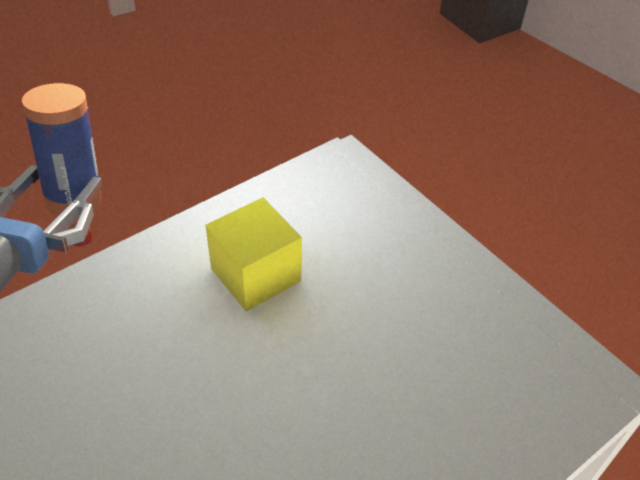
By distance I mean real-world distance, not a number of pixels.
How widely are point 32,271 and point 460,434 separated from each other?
59.0cm

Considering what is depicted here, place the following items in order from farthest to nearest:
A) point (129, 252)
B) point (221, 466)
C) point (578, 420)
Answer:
point (129, 252)
point (578, 420)
point (221, 466)

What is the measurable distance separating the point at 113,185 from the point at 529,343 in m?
2.084

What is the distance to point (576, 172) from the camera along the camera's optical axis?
240.2 centimetres

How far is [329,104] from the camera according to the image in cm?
260.8

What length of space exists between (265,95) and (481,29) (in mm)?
925

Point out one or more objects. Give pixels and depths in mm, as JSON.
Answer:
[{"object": "bottle", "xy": [61, 146], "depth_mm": 828}]

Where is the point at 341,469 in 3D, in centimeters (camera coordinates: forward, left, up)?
(32.3, -1.0, -10.4)

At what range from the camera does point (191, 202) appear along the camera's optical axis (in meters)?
2.254

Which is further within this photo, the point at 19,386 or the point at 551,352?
the point at 551,352

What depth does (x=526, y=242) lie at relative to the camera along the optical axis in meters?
2.183

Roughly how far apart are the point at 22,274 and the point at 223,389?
1.875 m

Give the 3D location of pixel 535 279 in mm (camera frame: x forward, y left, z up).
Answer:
(2087, -628, -115)

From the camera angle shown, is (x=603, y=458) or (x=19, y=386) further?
(x=603, y=458)

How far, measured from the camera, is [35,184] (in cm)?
228.7

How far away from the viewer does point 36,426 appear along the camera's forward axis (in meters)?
0.332

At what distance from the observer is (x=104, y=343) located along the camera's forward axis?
0.364 m

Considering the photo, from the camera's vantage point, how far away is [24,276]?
2.038m
